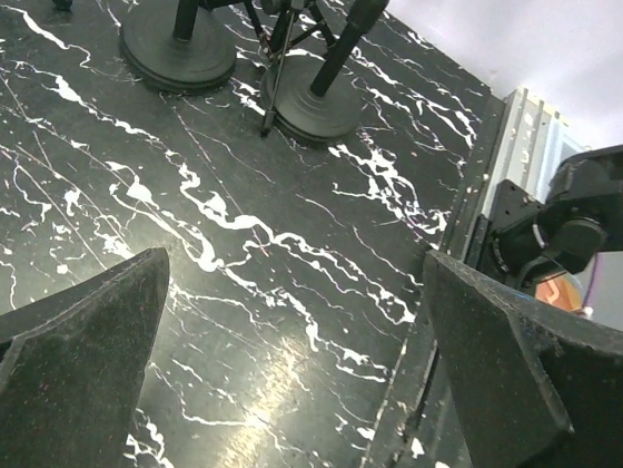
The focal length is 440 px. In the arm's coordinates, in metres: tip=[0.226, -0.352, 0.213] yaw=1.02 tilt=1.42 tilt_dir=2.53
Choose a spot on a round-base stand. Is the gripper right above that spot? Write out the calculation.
Round-base stand: at (196, 67)
Going straight down, the gripper lands at: (194, 364)
Gap right in the picture ≈ -0.035 m
Gap up in the picture ≈ 0.256 m
Picture right, in the arm's axes = (cos(yaw), sin(yaw)) = (cos(1.02), sin(1.02)) = (0.523, 0.852)
Picture up, in the arm's axes = (-sin(yaw), cos(yaw)) = (-0.852, 0.523)
Move = gap right × picture right + gap up × picture up = -0.035 × (0.523, 0.852) + 0.256 × (-0.852, 0.523) = (-0.236, 0.104) m
New position = tip + move = (0.226, -0.352) + (-0.236, 0.104) = (-0.010, -0.248) m
Length of the move = √((-0.236)² + 0.104²) = 0.258 m
Lined up (within 0.02 m)? 0.258 ≥ 0.02, so no
